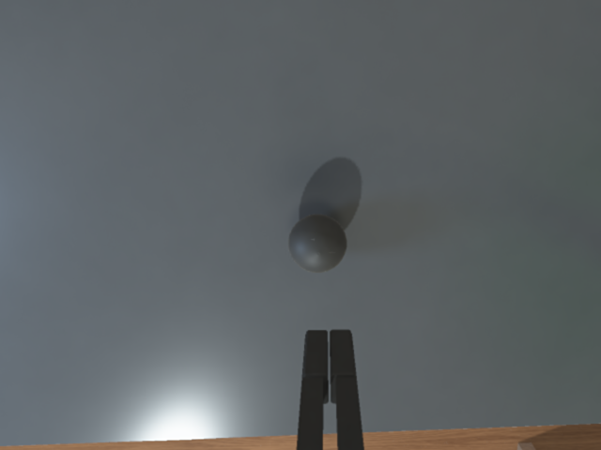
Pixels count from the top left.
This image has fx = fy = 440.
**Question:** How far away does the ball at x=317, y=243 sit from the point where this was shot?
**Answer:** About 11.0 inches

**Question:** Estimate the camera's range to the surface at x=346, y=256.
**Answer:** About 12.7 inches

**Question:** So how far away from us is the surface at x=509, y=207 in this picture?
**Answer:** About 12.3 inches

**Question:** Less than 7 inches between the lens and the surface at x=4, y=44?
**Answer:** No

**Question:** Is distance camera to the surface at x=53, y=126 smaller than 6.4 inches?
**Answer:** No

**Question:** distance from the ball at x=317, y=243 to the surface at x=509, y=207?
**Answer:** About 5.8 inches

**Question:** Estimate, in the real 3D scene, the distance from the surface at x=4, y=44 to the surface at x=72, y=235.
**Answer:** About 5.0 inches

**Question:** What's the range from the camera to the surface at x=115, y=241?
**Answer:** About 12.6 inches

